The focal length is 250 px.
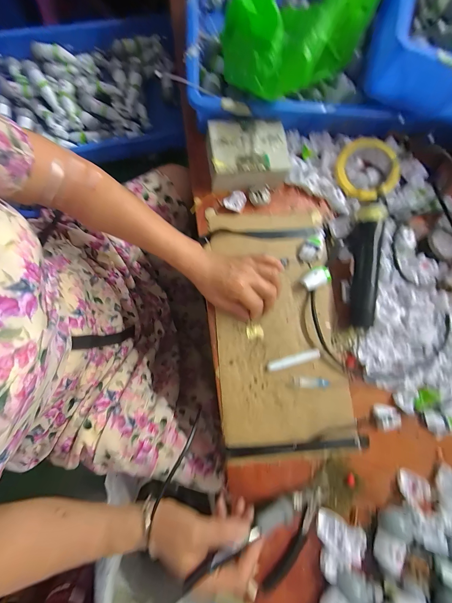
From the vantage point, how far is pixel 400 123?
41.8 centimetres

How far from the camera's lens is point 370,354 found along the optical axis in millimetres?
417

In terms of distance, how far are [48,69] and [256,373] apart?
895 millimetres

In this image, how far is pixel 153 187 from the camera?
462 mm

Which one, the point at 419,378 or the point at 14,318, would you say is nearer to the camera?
the point at 14,318

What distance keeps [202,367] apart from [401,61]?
61.4 centimetres

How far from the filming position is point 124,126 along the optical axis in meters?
0.607

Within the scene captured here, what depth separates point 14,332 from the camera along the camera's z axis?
18.9cm

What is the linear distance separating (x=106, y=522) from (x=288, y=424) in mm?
254

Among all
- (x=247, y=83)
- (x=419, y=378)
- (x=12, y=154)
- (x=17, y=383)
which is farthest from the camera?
(x=419, y=378)

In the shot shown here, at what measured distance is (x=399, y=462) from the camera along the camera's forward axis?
403mm

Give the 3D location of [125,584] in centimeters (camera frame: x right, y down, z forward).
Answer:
(-20.0, 53.5, 50.5)

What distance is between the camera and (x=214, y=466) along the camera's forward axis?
0.415 metres

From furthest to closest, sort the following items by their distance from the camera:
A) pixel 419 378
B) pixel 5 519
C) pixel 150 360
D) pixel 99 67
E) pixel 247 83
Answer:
1. pixel 99 67
2. pixel 150 360
3. pixel 419 378
4. pixel 247 83
5. pixel 5 519

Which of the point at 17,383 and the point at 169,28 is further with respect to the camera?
the point at 169,28

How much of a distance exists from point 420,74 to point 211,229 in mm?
349

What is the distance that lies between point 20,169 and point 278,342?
0.389 meters

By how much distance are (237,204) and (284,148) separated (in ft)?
0.375

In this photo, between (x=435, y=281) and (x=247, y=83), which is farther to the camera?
(x=435, y=281)

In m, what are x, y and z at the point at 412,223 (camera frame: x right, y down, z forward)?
(0.317, -0.140, 0.469)

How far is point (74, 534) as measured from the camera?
28.1cm

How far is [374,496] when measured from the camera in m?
0.391

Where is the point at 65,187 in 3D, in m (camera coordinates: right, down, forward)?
(-0.202, -0.142, 0.288)
